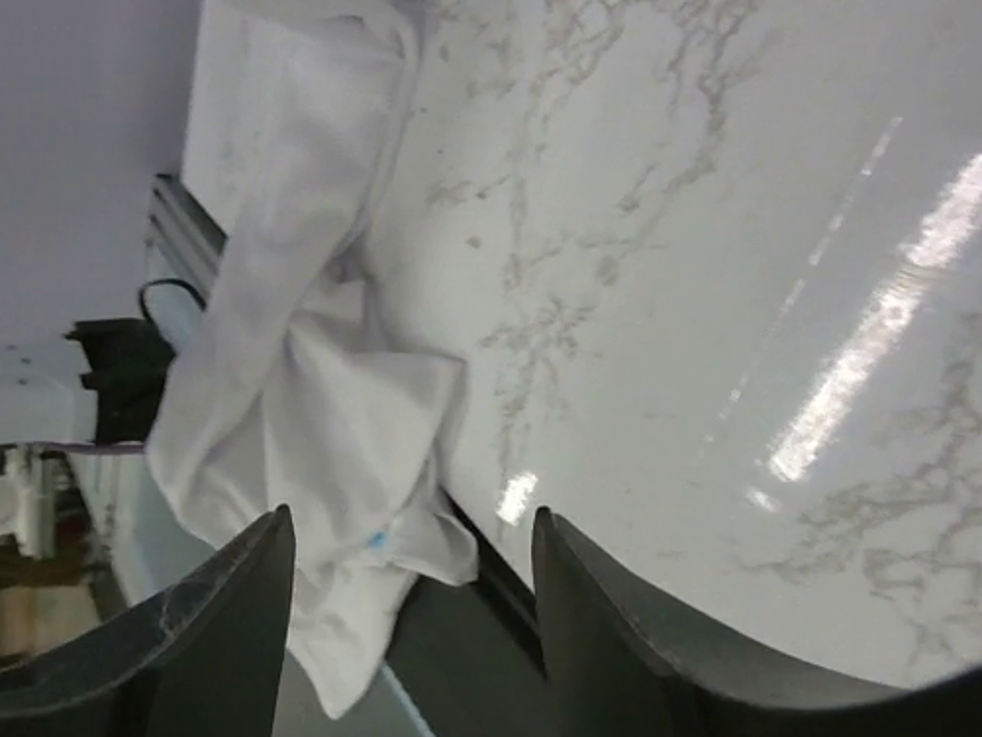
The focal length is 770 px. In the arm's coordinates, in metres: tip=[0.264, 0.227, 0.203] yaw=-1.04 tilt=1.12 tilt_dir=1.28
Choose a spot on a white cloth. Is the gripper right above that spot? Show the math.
White cloth: pixel (293, 408)
Where the gripper would land: (875, 429)
Error right in the picture ≈ -0.329 m
Error up in the picture ≈ -0.021 m (as if seen from straight overhead; perspective puts the point's pixel above the landing spot)
Picture right, in the arm's axes = (cos(yaw), sin(yaw)) = (cos(-1.04), sin(-1.04)) = (0.506, -0.862)
Picture up, in the arm's axes = (-sin(yaw), cos(yaw)) = (0.862, 0.506)
Move = error right * picture right + error up * picture up = -0.329 * (0.506, -0.862) + (-0.021) * (0.862, 0.506) = (-0.185, 0.273) m
Goal = tip + move = (0.264, 0.227) + (-0.185, 0.273) = (0.079, 0.500) m
Length of the move = sqrt((-0.185)^2 + 0.273^2) = 0.330 m
Lined up (within 0.02 m)? 0.330 >= 0.02, so no
